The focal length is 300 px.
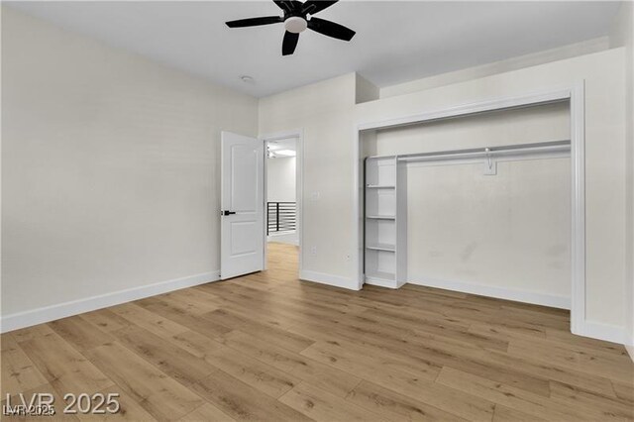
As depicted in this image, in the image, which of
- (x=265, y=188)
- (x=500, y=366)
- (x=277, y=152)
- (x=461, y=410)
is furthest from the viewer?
(x=277, y=152)

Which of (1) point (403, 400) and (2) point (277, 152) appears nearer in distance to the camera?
(1) point (403, 400)

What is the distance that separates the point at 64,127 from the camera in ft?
9.75

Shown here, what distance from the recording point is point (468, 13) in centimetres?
275

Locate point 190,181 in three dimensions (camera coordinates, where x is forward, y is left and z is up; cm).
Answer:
(408, 175, 40)

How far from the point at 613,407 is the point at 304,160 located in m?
3.84

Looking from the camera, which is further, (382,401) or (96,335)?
(96,335)

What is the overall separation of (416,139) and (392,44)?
1.30m

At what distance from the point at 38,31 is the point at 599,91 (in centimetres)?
511

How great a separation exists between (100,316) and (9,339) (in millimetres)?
641

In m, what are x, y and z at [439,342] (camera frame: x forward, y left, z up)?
(2.43, -1.01, -1.08)

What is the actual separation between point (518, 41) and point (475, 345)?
124 inches

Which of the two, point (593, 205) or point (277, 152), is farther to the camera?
point (277, 152)

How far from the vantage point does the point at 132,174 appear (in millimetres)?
3482

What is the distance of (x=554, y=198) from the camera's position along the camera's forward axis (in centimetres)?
322

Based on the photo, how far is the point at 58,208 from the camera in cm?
293

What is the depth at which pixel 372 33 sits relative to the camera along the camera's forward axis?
307 centimetres

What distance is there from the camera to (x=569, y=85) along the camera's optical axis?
2615 mm

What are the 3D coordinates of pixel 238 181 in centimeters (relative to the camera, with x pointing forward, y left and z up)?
(455, 121, 45)

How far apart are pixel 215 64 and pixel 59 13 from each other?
1498 mm

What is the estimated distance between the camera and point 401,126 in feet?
13.3

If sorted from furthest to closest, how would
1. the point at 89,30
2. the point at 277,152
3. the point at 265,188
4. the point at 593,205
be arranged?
1. the point at 277,152
2. the point at 265,188
3. the point at 89,30
4. the point at 593,205

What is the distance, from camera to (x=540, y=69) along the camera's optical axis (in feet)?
9.08
